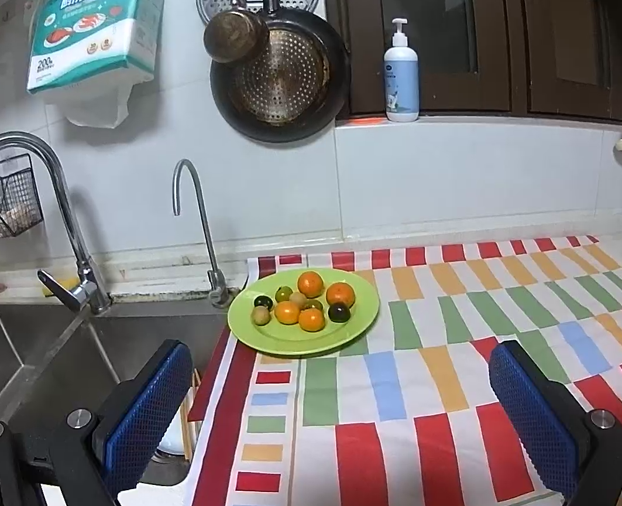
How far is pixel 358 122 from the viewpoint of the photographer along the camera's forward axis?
1.981ft

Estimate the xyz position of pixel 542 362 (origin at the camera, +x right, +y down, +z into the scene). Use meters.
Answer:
(0.278, 0.136, 0.357)

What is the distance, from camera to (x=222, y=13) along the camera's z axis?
41.9cm

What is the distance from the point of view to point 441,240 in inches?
25.38

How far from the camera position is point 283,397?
0.378 metres

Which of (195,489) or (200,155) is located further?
(200,155)

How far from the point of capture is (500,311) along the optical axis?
0.465 metres

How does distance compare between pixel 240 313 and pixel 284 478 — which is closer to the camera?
pixel 284 478

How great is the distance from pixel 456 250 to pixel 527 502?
0.490 meters

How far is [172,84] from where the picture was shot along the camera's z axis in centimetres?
54.5

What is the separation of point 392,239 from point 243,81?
37.9 centimetres

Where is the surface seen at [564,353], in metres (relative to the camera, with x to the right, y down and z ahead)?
(0.315, 0.131, 0.358)

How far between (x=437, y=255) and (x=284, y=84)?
15.84 inches

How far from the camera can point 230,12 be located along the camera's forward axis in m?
0.418

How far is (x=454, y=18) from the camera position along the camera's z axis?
549mm

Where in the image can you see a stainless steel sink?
[23, 358]

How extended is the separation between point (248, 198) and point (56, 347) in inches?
18.06

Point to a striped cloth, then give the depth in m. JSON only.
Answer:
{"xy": [404, 428], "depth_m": 0.319}

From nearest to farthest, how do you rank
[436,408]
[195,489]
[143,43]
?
[195,489], [436,408], [143,43]
